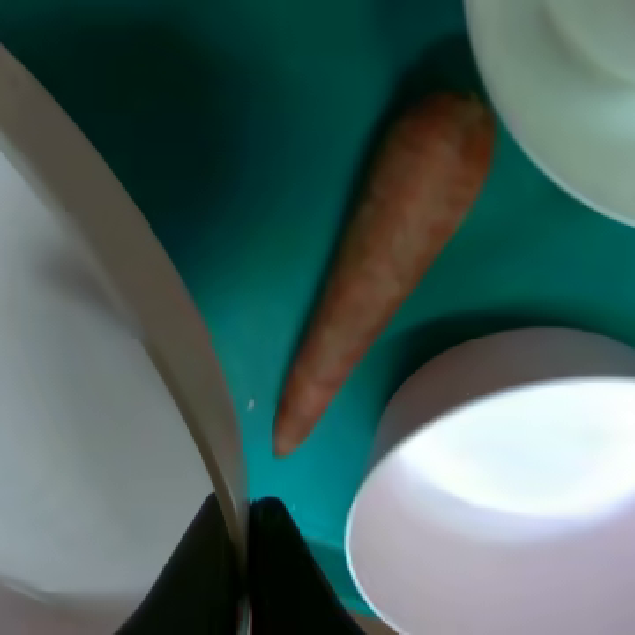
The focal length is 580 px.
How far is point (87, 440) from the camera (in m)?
0.109
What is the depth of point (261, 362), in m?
0.207
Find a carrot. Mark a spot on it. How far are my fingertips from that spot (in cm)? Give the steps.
Where the fingertips would meet: at (240, 522), depth ≈ 9.5 cm
Carrot: at (433, 159), depth ≈ 14.4 cm
Forward = object depth - fingertip depth = 14.4 - 9.5 = 4.9 cm
Right of the fingertips ≈ 4.8 cm
Down from the fingertips ≈ -7.4 cm
Straight-line distance = sqrt(forward^2 + right^2 + down^2) = sqrt(4.9^2 + 4.8^2 + (-7.4)^2) = 10.1 cm
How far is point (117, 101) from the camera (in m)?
0.171
